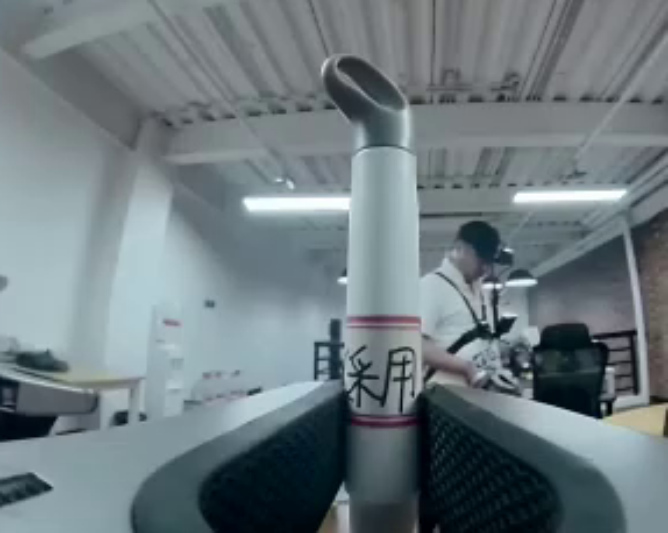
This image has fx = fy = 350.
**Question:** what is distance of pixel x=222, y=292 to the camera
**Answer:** 5.44 m

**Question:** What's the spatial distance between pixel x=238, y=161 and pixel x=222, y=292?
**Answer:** 2.01 m

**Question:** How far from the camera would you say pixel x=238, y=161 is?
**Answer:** 4.59 m

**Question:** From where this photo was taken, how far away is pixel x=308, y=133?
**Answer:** 3.37 m

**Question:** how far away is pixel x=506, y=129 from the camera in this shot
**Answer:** 2.85 m

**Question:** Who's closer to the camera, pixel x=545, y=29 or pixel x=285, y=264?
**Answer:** pixel x=545, y=29

